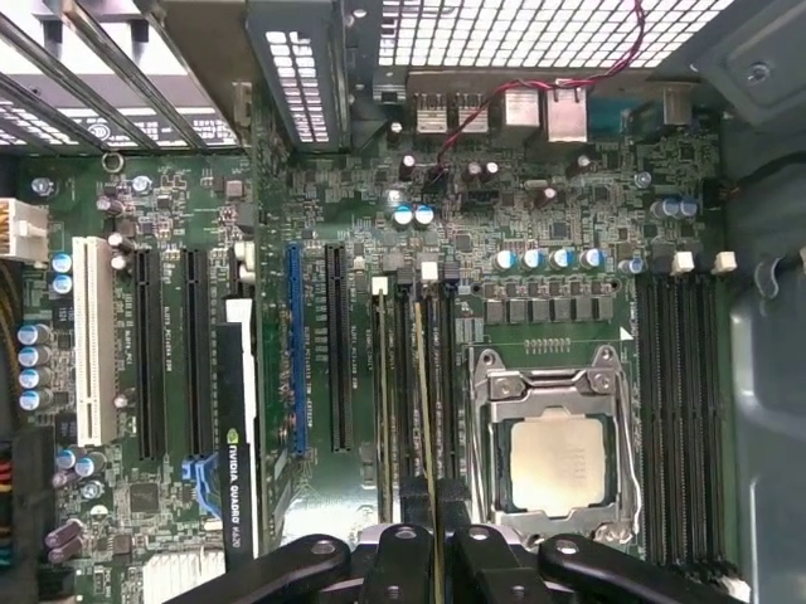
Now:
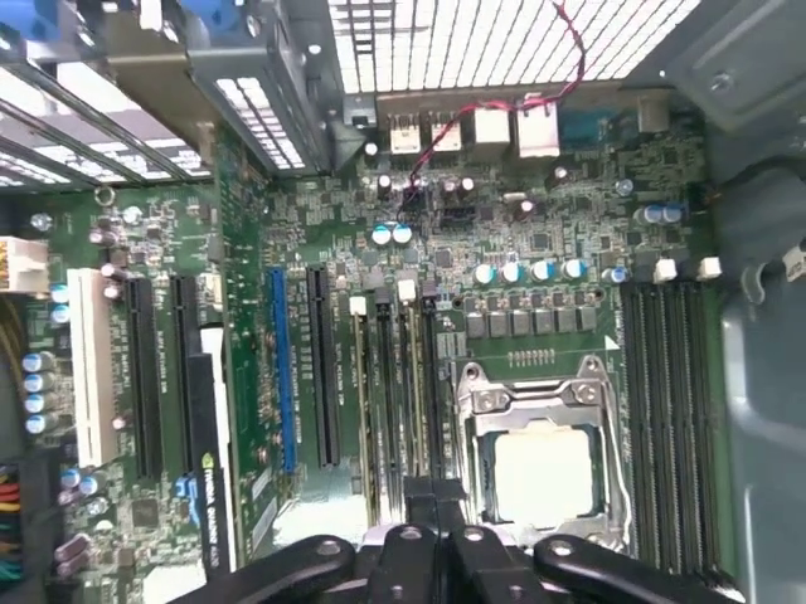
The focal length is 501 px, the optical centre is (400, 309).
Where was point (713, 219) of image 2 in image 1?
[726, 215]
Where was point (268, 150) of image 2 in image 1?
[297, 119]
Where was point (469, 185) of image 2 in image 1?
[493, 169]
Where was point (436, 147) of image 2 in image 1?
[464, 129]
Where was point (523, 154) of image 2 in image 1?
[551, 138]
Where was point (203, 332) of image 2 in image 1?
[228, 303]
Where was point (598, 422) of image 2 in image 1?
[612, 411]
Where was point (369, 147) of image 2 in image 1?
[394, 126]
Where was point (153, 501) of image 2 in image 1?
[153, 485]
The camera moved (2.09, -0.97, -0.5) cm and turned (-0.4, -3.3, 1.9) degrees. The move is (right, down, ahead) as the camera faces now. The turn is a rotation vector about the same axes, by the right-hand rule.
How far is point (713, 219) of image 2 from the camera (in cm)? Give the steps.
Same point in image 1: (726, 215)
Lens distortion: small
Without the rotation = (726, 215) rotated by (0.4, 3.3, -1.9) degrees = (766, 196)
Shift in x = 766 - 713 = 53 px
Pixels from centre = 766 - 400 = 366 px
Depth = (focal length * move right - pixels from centre * move ahead) / shift = (501 * 2.09 - 366 * (-0.5)) / 53 = (1047.09 - (-183)) / 53 = 1230.09 / 53 = 23.2 cm
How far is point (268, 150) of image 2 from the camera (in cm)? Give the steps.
Same point in image 1: (297, 119)
Lens distortion: small
Without the rotation = (297, 119) rotated by (0.4, 3.3, -1.9) degrees = (320, 120)
Shift in x = 320 - 268 = 52 px
Pixels from centre = 320 - 400 = -80 px
Depth = (focal length * move right - pixels from centre * move ahead) / shift = (501 * 2.09 - (-80) * (-0.5)) / 52 = (1047.09 - 40) / 52 = 1007.09 / 52 = 19.4 cm
